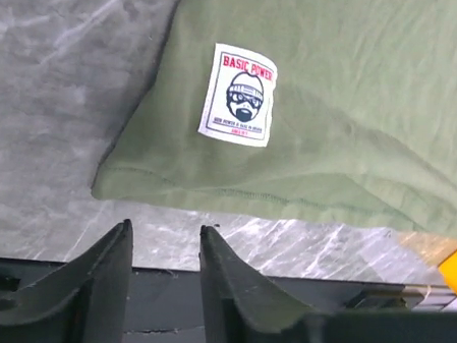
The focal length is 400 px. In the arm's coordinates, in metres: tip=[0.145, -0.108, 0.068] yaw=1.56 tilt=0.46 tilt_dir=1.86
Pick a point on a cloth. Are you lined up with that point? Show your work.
Cloth: at (383, 32)
Going straight down, the gripper lands at: (116, 143)
Error right in the picture ≈ 0.152 m
Error up in the picture ≈ 0.030 m
Picture right, in the arm's axes = (cos(yaw), sin(yaw)) = (cos(1.56), sin(1.56)) = (0.011, 1.000)
Picture up, in the arm's axes = (-sin(yaw), cos(yaw)) = (-1.000, 0.011)
Move = error right × picture right + error up × picture up = 0.152 × (0.011, 1.000) + 0.030 × (-1.000, 0.011) = (-0.028, 0.152) m
Target = tip + move = (0.145, -0.108) + (-0.028, 0.152) = (0.117, 0.044) m
Length of the move = √((-0.028)² + 0.152²) = 0.155 m
Lined up (within 0.02 m)? 0.155 ≥ 0.02, so no
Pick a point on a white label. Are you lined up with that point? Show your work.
White label: at (236, 116)
Going straight down, the gripper lands at: (116, 143)
Error right in the picture ≈ 0.054 m
Error up in the picture ≈ 0.011 m
Picture right, in the arm's axes = (cos(yaw), sin(yaw)) = (cos(1.56), sin(1.56)) = (0.011, 1.000)
Picture up, in the arm's axes = (-sin(yaw), cos(yaw)) = (-1.000, 0.011)
Move = error right × picture right + error up × picture up = 0.054 × (0.011, 1.000) + 0.011 × (-1.000, 0.011) = (-0.010, 0.054) m
Target = tip + move = (0.145, -0.108) + (-0.010, 0.054) = (0.135, -0.054) m
Length of the move = √((-0.010)² + 0.054²) = 0.055 m
Lined up (within 0.02 m)? 0.055 ≥ 0.02, so no
